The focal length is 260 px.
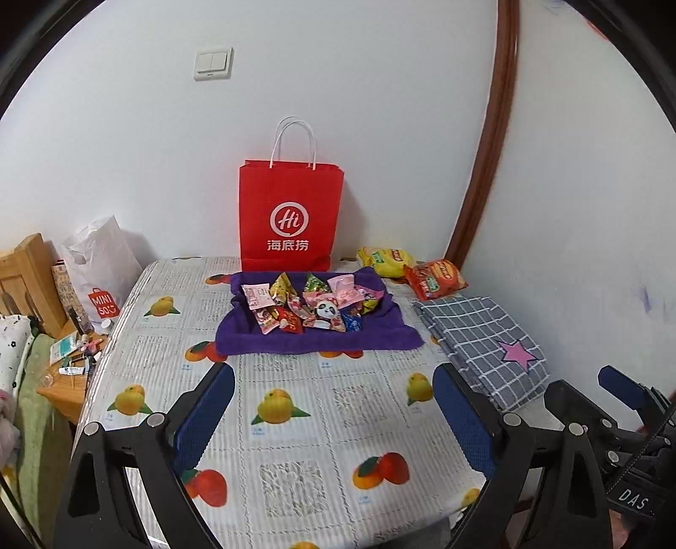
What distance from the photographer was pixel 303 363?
43.3cm

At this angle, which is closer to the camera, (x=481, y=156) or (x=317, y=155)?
(x=317, y=155)

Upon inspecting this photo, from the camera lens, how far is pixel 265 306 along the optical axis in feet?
1.57

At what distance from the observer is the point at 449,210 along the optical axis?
2.527ft

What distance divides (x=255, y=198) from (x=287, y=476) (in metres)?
0.50

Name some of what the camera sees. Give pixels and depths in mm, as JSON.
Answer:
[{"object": "worktop", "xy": [296, 423], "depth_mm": 334}, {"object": "yellow chip bag", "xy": [384, 259], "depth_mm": 696}, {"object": "folded checked cloth", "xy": [482, 338], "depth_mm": 510}, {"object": "orange chip bag", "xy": [436, 278], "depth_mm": 657}, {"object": "purple towel", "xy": [313, 338], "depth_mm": 444}, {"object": "snack packets", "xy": [311, 305], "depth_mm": 506}]

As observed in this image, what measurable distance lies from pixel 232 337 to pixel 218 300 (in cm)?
15.3

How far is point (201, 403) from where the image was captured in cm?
7.8

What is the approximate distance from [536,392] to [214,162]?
0.91 meters

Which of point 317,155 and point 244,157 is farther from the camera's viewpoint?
point 317,155

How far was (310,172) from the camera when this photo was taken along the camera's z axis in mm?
500

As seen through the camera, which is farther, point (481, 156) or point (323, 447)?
point (481, 156)

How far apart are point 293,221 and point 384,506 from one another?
0.55 m

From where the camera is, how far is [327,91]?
0.47 meters

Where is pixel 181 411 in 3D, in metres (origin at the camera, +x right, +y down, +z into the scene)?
(-0.052, 0.040, 0.071)

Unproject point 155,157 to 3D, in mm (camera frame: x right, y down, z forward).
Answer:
(-437, -334, 461)

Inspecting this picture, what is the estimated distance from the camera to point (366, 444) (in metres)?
0.32

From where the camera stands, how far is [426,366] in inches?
18.20
